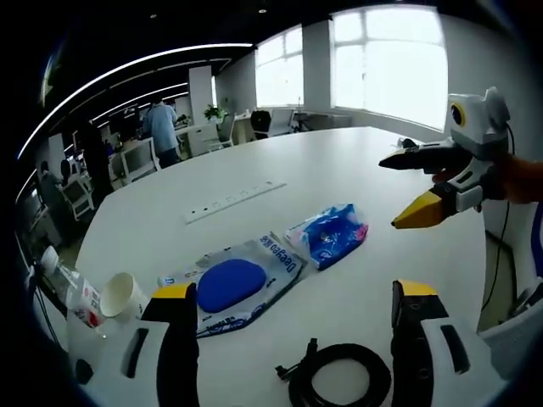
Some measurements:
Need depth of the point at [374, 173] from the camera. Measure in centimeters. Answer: roughly 56.8 centimeters
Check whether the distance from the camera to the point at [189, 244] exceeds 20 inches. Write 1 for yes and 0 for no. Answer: 0
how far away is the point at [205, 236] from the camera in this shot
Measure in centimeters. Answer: roughly 33.5 centimeters
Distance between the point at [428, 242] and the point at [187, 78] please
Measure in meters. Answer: roughly 6.177 meters
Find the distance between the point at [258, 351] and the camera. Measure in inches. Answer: roughly 6.3 inches
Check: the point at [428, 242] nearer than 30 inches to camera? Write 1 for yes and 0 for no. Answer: 1
